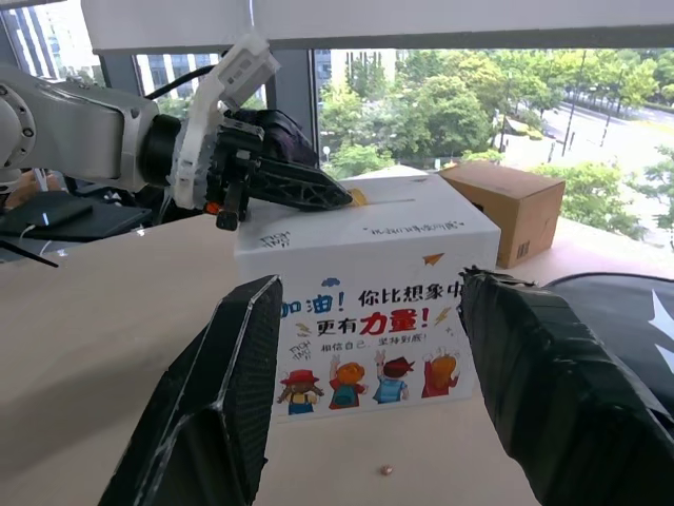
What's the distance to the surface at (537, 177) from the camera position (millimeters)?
492mm

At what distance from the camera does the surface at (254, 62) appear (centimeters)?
25.5cm

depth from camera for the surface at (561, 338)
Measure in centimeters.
6.6cm

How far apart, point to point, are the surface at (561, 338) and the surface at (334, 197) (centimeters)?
24.0cm

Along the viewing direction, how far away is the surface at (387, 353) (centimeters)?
29.3cm

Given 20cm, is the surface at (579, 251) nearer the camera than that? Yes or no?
No

